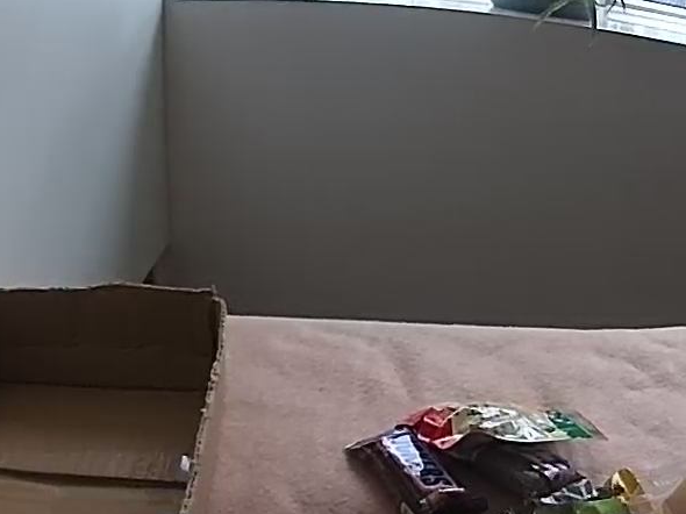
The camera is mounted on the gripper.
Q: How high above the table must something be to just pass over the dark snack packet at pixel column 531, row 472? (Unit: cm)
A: 2.4cm.
